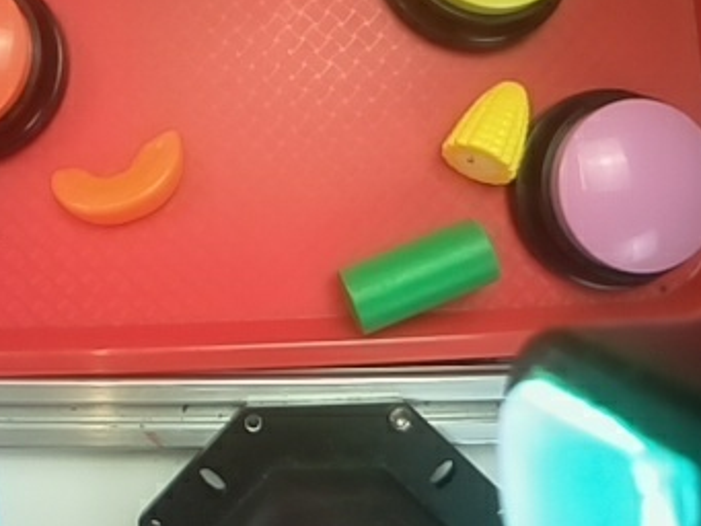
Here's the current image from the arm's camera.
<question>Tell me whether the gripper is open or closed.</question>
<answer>I can't tell whether it's open or closed, because the photo doesn't clearly show a pair of fingers.</answer>
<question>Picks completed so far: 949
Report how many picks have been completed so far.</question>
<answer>So far, 949 picks have been completed.</answer>
<question>Camera-to-red tray at 247,25 range? Answer in m. A rough figure will do. Digits only.</question>
<answer>0.29</answer>
<question>Kindly provide the distance between pixel 395,492 and pixel 449,329. Answer in m. A rough figure will do. Digits only.</question>
<answer>0.07</answer>
<question>Not the pixel distance, the real one: how far is pixel 68,188 from the red tray at 247,25? Answer in m. A rough figure will do. Digits only.</question>
<answer>0.11</answer>
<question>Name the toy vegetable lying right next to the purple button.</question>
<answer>The yellow toy corn is right next to the purple button.</answer>
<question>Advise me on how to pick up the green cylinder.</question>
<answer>Grip it across its curved sides, near the middle of its length, so that it doesn't roll away.</answer>
